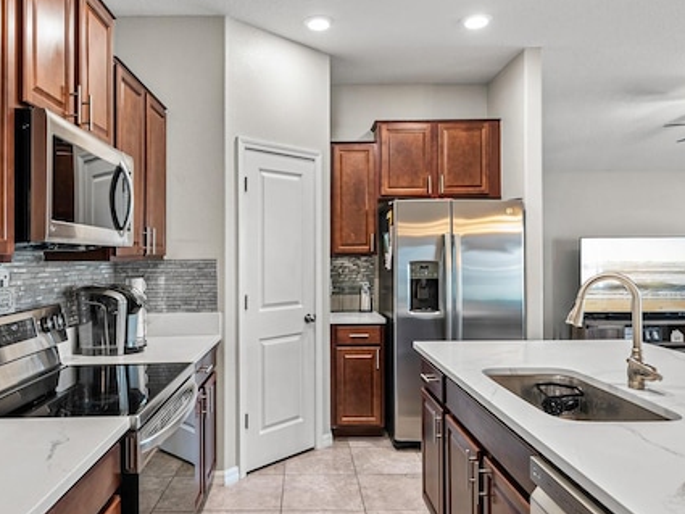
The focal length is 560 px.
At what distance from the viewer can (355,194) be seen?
452cm

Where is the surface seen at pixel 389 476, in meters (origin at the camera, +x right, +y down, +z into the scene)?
(0.28, 1.35, 3.51)

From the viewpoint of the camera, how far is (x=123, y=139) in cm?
247

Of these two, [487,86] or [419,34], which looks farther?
[487,86]

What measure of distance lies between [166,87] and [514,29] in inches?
87.8

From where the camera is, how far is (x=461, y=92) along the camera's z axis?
4.81 meters

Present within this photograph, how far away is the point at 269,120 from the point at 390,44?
1012mm

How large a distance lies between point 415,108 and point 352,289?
1614 millimetres

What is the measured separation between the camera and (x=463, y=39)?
386 centimetres

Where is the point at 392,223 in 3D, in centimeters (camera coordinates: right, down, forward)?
(34, -24, 405)

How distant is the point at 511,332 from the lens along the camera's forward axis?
4039 mm

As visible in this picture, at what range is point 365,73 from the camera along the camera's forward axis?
4465mm

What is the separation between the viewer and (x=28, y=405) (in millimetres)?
1623

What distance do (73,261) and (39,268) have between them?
20 cm

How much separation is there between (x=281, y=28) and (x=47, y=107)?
2.23 meters

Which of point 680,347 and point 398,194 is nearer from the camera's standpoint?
point 398,194

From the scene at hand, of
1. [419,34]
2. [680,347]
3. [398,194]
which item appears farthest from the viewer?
[680,347]

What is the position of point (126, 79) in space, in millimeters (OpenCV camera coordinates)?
(-999, -820, 2490)

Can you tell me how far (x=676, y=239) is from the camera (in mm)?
7368

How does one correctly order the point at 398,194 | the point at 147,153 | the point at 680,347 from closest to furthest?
the point at 147,153 → the point at 398,194 → the point at 680,347

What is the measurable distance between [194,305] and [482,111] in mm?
2944

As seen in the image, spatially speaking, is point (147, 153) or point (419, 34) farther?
point (419, 34)

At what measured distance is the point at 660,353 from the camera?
99.6 inches
